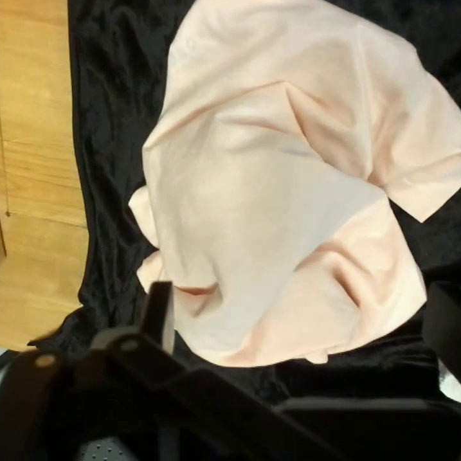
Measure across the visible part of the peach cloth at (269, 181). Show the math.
Real size ≈ 17.4 cm
Edges: (149, 135), (401, 233)
Size in the image = √((401 − 149)² + (233 − 135)²) = 270 px
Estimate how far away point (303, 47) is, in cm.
26.3
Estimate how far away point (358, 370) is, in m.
0.398
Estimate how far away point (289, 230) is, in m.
0.254
